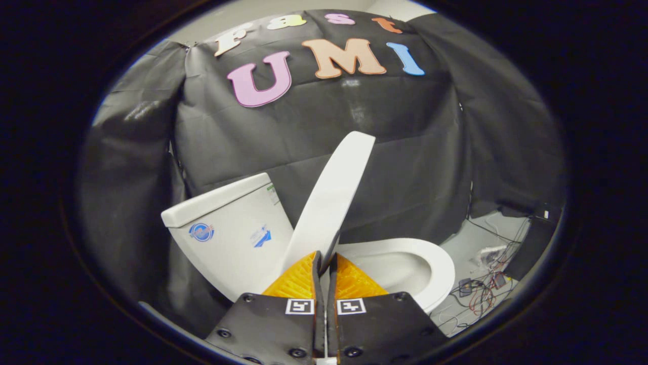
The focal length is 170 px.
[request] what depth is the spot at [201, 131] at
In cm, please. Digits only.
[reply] 55.5
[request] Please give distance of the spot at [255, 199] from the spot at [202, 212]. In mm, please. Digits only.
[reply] 197
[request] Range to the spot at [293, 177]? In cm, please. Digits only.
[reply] 68.4
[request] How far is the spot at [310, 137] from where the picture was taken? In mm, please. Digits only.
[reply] 646
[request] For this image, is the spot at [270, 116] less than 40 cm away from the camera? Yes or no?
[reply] no
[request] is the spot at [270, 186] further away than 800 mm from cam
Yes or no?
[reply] no
